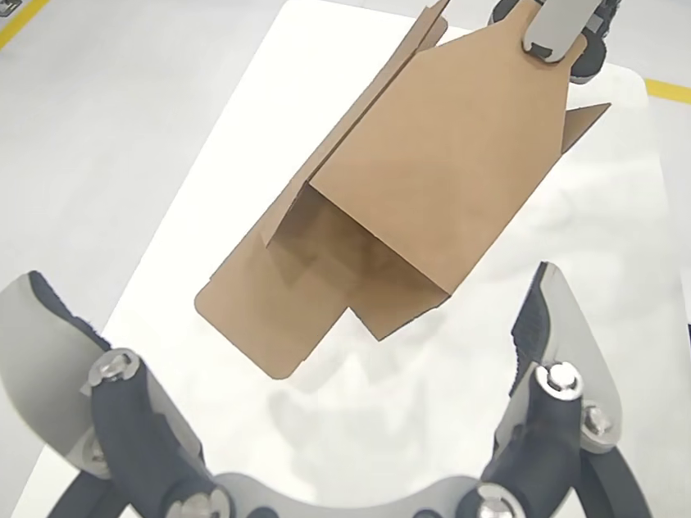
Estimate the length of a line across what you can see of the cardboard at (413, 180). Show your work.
True span ≈ 21.4 cm
Opposite edges: (259, 366), (522, 50)
Span in the image = √((522 − 259)² + (366 − 50)²) = 411 px
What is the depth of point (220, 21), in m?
1.590
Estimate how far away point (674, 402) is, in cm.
37.3
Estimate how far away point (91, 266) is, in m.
1.078
